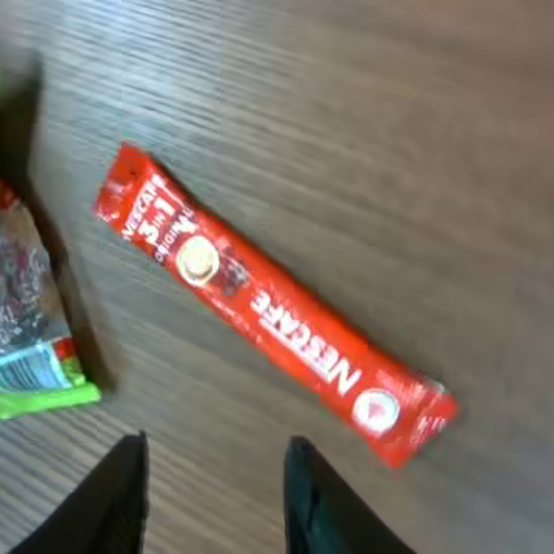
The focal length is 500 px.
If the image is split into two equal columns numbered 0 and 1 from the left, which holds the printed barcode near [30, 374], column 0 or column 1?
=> column 0
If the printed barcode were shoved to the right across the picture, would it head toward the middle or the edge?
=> the middle
